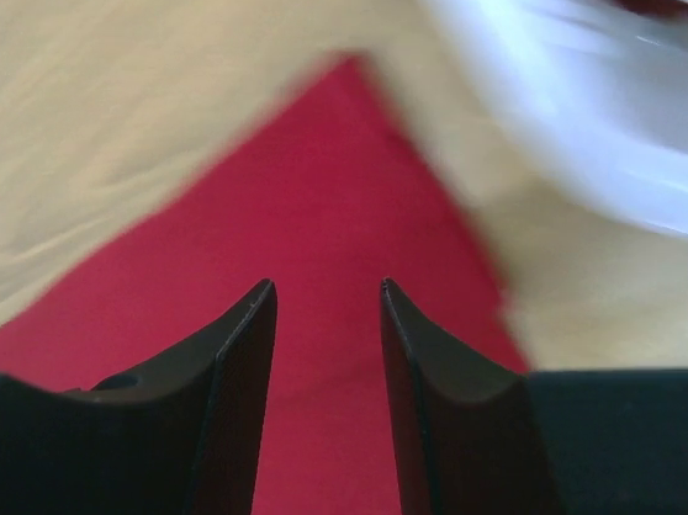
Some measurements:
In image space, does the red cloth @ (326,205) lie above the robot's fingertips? yes
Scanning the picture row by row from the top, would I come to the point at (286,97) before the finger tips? yes
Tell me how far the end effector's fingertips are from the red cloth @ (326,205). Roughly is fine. 0.08 metres
